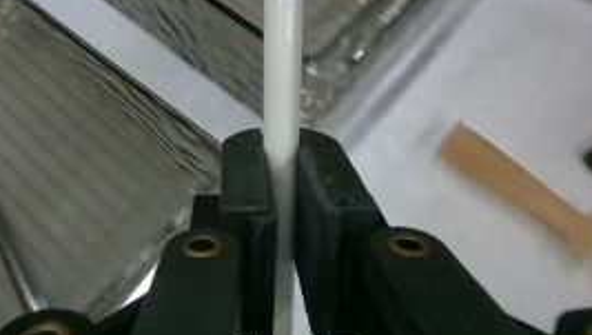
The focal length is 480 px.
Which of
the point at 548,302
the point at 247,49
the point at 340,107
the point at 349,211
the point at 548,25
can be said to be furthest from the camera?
the point at 548,25

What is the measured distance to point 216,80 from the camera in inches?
10.47

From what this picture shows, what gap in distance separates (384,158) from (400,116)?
2.7 cm

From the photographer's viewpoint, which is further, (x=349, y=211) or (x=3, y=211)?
(x=3, y=211)

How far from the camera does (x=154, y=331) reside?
5.4 cm

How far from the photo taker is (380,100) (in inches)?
10.64

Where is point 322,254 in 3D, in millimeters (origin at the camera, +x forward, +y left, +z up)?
(80, -4, -14)

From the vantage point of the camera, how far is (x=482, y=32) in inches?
11.40

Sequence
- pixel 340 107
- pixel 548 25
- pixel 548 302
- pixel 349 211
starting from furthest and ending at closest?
pixel 548 25 → pixel 340 107 → pixel 548 302 → pixel 349 211

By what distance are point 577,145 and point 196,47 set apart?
20.4cm

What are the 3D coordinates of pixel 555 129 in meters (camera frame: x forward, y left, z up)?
(0.267, -0.134, 0.020)

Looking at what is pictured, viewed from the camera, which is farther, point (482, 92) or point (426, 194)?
point (482, 92)

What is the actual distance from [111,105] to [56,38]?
4.5 centimetres

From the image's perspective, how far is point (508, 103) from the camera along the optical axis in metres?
0.273

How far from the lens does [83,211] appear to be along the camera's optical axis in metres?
0.237

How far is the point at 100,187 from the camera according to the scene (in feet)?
0.795

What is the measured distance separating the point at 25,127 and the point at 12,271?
0.080 meters

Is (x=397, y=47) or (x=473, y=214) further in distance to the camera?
(x=397, y=47)

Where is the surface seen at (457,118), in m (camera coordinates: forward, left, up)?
(0.268, -0.085, 0.027)

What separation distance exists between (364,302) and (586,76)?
26.2 centimetres

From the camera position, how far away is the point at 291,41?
87 millimetres

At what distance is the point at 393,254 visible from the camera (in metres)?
0.070

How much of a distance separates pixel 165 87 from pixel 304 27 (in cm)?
9.0
